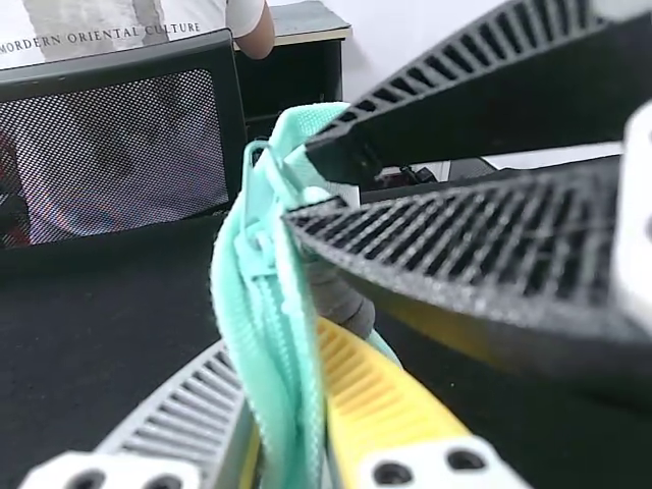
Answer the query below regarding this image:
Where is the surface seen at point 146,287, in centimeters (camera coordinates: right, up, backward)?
(-13.7, -3.9, -37.7)

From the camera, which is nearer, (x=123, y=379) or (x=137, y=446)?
(x=137, y=446)

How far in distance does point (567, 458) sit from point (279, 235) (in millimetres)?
253

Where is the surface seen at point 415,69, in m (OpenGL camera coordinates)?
(0.020, 0.033, -0.092)

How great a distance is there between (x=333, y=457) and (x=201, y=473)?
2.5 centimetres

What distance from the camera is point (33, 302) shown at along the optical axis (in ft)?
1.219

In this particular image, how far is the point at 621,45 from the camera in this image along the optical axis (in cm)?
6.8

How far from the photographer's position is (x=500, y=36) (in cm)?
8.1

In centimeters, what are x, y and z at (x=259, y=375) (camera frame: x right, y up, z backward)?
(-1.1, -2.6, -8.8)

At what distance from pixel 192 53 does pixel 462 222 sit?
0.574 meters

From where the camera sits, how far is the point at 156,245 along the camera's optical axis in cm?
41.9

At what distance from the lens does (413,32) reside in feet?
4.820

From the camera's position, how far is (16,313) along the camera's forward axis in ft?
1.192

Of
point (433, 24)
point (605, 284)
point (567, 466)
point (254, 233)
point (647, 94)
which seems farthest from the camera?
point (433, 24)

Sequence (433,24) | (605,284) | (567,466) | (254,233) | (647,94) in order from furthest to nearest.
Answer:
(433,24) → (567,466) → (254,233) → (647,94) → (605,284)

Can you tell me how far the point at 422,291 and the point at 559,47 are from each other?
0.046 metres

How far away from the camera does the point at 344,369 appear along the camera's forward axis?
9.9 cm

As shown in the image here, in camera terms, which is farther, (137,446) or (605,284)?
(137,446)

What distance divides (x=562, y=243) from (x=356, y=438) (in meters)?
0.050

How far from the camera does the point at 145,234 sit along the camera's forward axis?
0.430 m

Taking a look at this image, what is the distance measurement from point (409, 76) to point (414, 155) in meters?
0.017

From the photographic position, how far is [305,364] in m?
0.091

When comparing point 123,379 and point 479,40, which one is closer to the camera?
point 479,40
